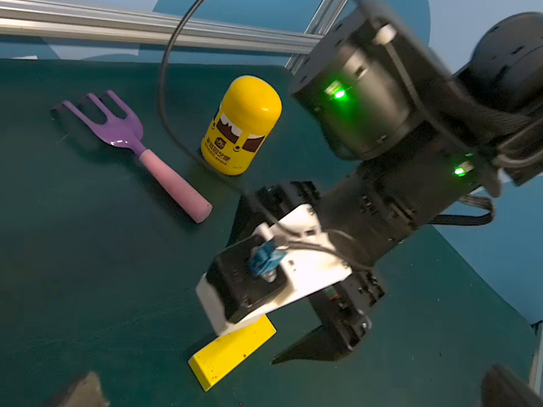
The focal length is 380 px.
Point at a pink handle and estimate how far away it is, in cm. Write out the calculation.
Location: (193, 203)
Opposite edges: (142, 152), (207, 217)
Size in the image = √((207 − 142)² + (217 − 152)²) = 92 px
Actual size ≈ 9.9 cm
Depth = focal length × actual size ÷ size in the image = 380 × 9.9 ÷ 92 = 40.9 cm
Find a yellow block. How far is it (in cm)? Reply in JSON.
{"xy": [223, 354], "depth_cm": 33.4}
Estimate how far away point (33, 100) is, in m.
0.42
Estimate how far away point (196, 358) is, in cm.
32.1
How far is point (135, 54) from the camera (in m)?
0.55
